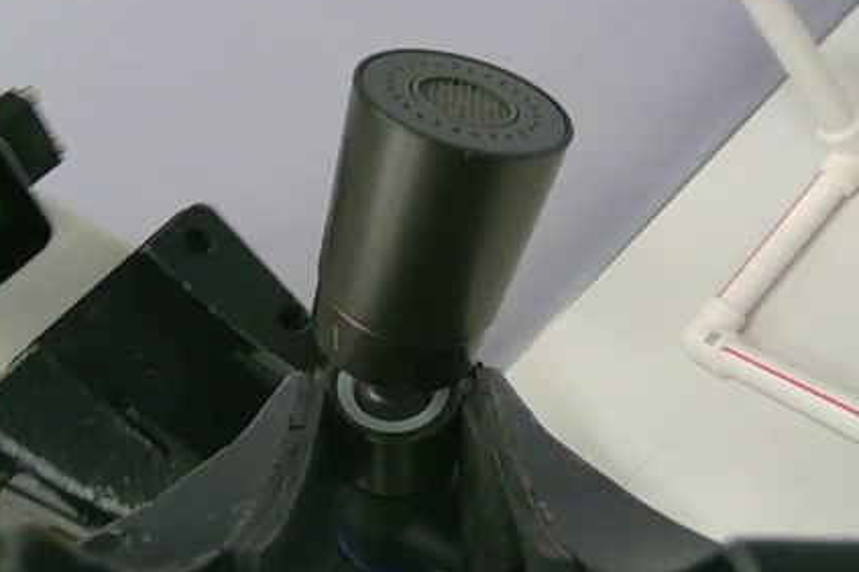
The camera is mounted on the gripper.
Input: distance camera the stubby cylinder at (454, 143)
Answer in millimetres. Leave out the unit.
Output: 98
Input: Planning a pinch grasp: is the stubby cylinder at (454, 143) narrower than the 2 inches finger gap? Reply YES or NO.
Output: YES.
